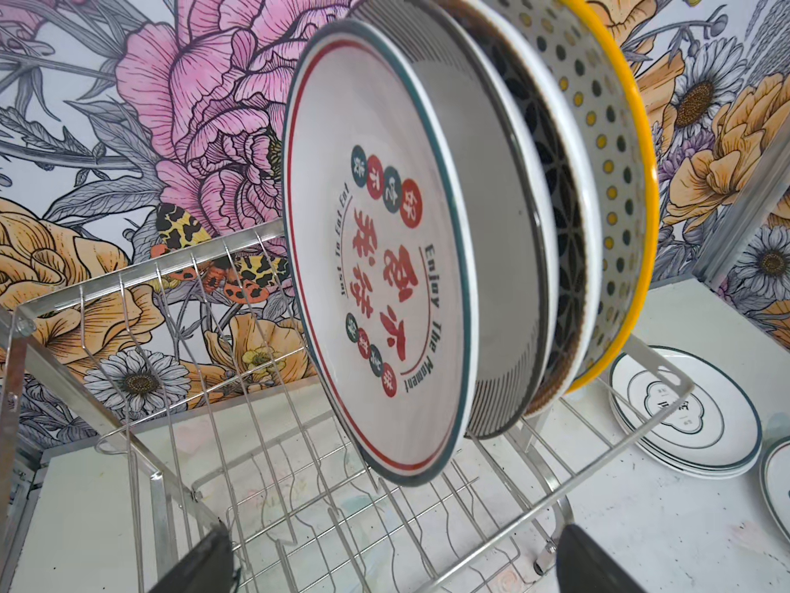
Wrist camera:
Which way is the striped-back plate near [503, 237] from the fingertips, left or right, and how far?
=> 1.4 inches right
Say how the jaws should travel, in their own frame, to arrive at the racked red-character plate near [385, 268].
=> 0.1 inches left, 1.1 inches up and 5.0 inches forward
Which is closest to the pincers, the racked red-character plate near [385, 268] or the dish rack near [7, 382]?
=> the racked red-character plate
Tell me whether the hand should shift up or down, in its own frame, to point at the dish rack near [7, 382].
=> down
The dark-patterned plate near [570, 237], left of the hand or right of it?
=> right
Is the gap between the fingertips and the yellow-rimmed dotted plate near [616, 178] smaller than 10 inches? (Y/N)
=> Y
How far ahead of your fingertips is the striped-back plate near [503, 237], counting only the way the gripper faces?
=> approximately 2.5 inches
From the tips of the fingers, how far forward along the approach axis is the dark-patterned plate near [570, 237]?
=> approximately 2.6 inches
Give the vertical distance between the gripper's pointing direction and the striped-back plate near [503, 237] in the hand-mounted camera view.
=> 2.2 inches up
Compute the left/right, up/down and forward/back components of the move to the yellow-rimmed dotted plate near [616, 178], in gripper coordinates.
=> 3.0 inches right, 2.8 inches up and 3.0 inches forward
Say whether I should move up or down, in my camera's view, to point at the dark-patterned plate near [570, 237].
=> up
